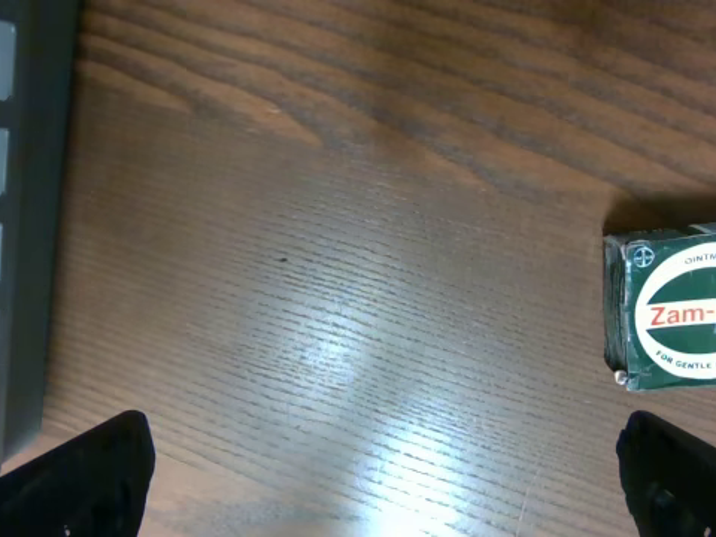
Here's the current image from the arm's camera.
Operator: Give me the depth of the box @ column 700, row 278. Tell me briefly.
Robot: 18.3 centimetres, roughly.
Operator: In this picture, the box @ column 700, row 278 is left of the gripper or right? Tell me briefly.
Robot: From what I can see, right.
